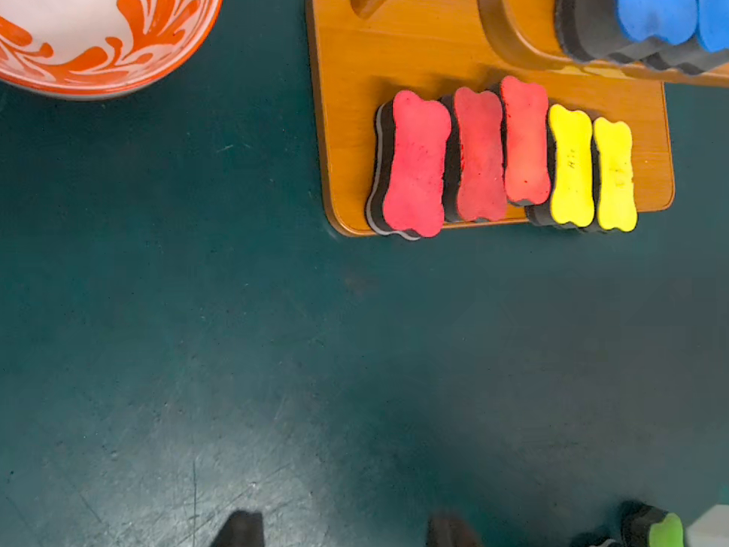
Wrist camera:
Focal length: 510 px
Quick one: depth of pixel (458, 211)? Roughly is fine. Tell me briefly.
Pixel (458, 211) is at a depth of 11 inches.

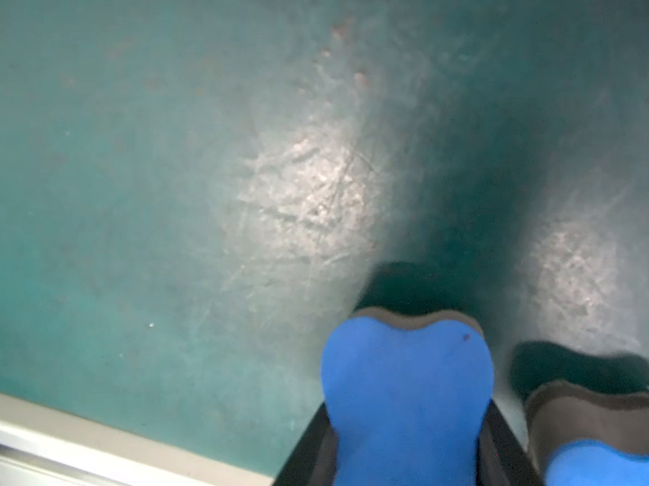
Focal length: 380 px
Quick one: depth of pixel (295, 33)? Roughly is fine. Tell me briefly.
Pixel (295, 33) is at a depth of 3 inches.

